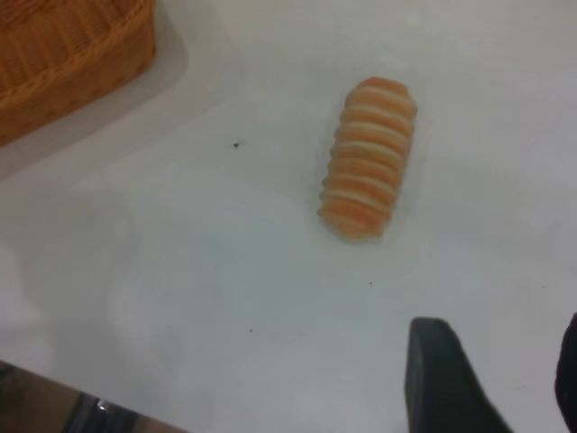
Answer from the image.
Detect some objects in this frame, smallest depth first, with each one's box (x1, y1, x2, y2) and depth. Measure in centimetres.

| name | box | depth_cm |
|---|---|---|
| orange striped bread roll | [318, 78, 417, 241] | 44.4 |
| brown wicker basket | [0, 0, 156, 146] | 53.7 |

